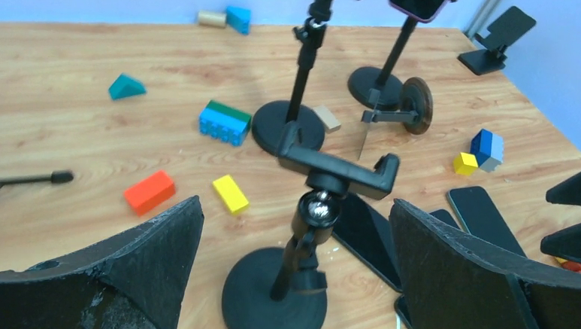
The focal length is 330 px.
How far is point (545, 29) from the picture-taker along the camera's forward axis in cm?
71.1

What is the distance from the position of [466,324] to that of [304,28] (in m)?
0.354

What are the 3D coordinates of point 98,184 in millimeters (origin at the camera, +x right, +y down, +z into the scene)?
(-228, 24, 390)

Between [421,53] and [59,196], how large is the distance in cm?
72.6

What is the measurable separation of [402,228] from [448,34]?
85.7 cm

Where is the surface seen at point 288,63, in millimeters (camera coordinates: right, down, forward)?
(-4, -188, 609)

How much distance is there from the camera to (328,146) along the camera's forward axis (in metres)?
0.501

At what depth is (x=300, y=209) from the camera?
7.66 inches

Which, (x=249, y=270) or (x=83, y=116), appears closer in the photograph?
(x=249, y=270)

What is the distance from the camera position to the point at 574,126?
681mm

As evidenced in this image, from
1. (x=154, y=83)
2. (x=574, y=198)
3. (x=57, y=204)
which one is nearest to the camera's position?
(x=574, y=198)

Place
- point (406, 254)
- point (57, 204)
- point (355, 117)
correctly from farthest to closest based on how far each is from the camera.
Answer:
point (355, 117)
point (57, 204)
point (406, 254)

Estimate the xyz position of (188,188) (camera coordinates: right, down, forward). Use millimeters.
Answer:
(-128, 30, 411)

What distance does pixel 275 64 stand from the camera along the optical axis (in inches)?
23.58

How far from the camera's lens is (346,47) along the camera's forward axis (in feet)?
2.234

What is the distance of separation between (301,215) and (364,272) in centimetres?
23.3

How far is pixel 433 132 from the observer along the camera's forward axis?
1.871 feet

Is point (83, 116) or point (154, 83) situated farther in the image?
point (154, 83)

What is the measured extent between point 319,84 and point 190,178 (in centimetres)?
29.5

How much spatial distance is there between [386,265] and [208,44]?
478mm

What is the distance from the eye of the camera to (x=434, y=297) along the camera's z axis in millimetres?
101

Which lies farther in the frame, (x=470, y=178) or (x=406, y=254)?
(x=470, y=178)

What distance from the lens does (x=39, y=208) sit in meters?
0.361
